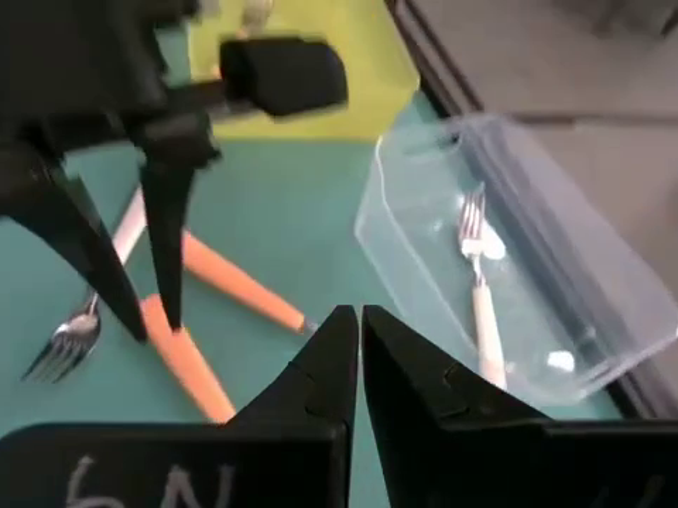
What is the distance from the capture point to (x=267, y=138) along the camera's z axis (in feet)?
1.275

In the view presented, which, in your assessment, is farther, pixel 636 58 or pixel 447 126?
pixel 636 58

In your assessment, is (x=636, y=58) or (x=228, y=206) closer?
(x=228, y=206)

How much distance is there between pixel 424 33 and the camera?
225.6 cm

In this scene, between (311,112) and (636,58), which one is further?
(636,58)

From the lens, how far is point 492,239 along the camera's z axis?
0.394 m

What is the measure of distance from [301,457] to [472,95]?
7.319ft

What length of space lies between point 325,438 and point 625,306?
0.349m

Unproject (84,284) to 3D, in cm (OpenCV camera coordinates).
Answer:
(-15.8, 1.9, 27.8)

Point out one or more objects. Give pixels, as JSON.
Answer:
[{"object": "clear bin", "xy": [581, 268]}]

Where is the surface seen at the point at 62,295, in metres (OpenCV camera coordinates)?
(-0.167, 0.025, 0.271)

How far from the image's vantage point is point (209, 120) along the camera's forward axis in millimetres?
176

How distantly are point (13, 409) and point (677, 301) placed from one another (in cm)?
201.6

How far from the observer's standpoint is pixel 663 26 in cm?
302.0

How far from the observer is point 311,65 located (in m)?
0.165

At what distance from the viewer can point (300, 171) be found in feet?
1.245

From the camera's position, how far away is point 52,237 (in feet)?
0.515

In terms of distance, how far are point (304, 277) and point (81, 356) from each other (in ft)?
0.483
